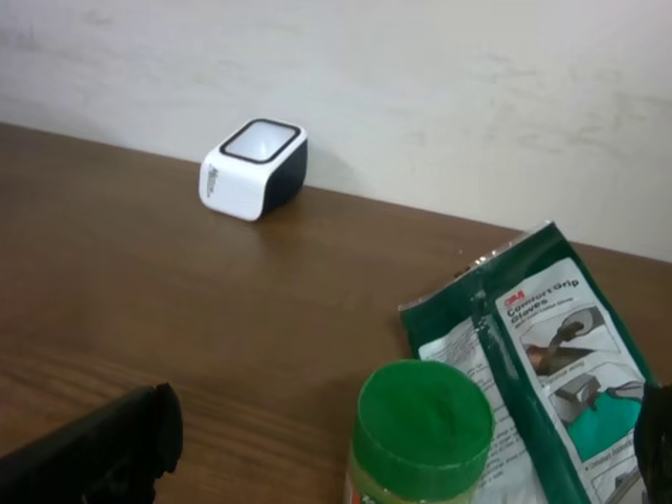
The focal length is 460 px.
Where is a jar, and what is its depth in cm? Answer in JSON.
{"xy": [423, 430], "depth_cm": 20.5}
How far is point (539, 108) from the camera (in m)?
0.547
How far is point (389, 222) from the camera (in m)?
0.585
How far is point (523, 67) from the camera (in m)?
0.530
